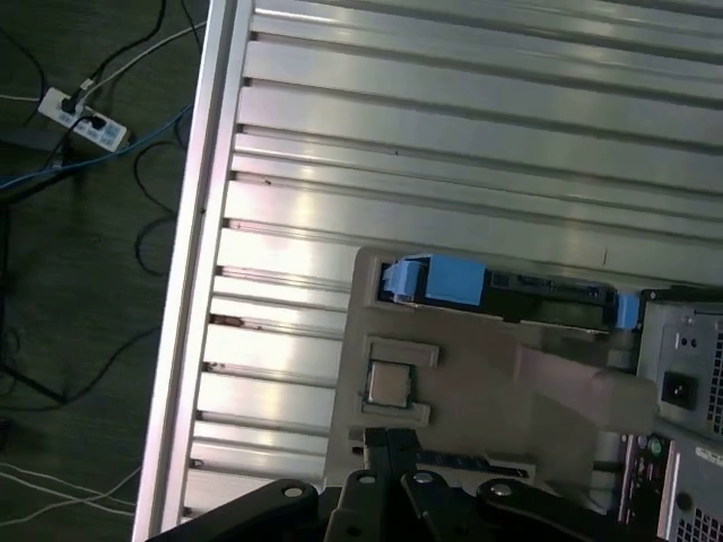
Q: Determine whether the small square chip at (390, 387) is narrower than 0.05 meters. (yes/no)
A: Yes.
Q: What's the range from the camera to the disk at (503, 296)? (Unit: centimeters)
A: The disk at (503, 296) lies at roughly 21.7 centimeters from the camera.
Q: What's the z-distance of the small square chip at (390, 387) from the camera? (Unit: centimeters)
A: The camera sees the small square chip at (390, 387) at a depth of 35.3 centimeters.
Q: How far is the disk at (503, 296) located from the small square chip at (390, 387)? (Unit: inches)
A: The distance from the disk at (503, 296) to the small square chip at (390, 387) is 6.4 inches.
